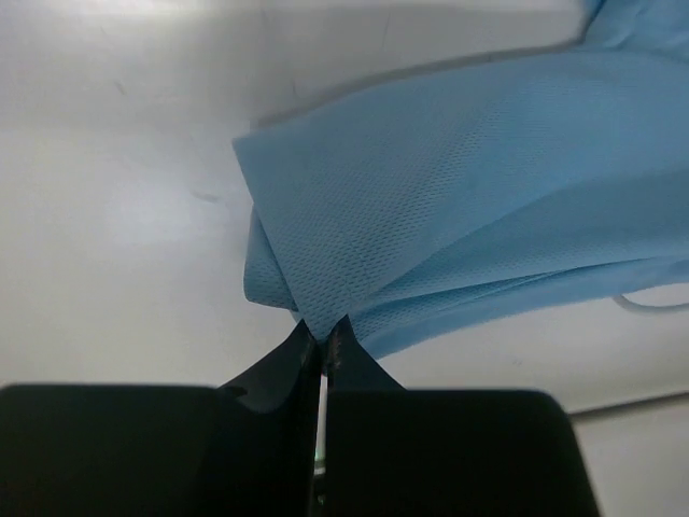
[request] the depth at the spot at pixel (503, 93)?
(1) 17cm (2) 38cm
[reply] (1)
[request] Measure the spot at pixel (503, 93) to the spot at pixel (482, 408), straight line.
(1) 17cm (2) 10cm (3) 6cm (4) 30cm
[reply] (1)
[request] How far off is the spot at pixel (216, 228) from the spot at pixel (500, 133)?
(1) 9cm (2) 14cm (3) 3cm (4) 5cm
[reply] (2)
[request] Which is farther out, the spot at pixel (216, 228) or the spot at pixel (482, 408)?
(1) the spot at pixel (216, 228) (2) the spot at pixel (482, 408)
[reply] (1)
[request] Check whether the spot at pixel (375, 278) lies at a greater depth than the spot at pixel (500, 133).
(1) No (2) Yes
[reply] (1)
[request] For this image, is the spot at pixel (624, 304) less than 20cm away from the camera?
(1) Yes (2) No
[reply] (2)
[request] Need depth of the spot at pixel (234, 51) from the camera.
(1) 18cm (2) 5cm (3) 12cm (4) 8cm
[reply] (1)
